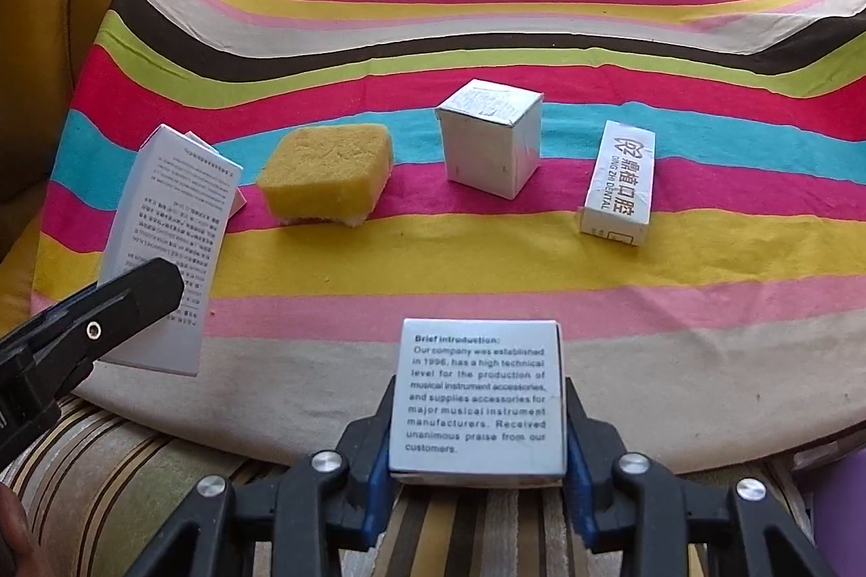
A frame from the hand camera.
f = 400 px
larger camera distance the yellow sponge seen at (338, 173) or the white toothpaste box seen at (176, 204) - the yellow sponge
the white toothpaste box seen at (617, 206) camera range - 16.8 cm
